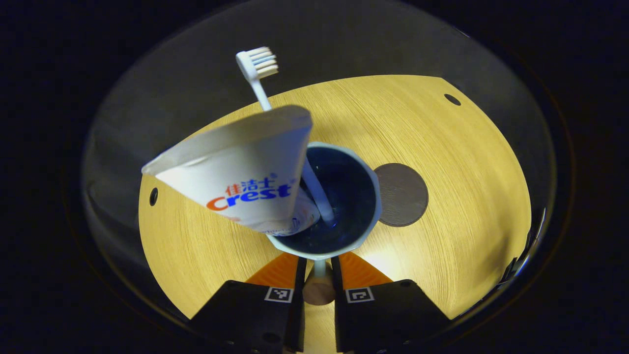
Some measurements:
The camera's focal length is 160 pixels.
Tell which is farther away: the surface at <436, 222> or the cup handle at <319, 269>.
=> surface at <436, 222>
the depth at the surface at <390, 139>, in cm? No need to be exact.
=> 24
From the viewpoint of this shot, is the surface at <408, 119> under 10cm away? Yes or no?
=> no
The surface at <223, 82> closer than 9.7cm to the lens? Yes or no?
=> no
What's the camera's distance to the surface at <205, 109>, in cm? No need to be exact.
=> 26
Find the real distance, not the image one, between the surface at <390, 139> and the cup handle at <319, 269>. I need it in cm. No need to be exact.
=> 25
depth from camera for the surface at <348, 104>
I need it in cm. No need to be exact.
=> 28
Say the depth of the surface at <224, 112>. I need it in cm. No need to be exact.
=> 30
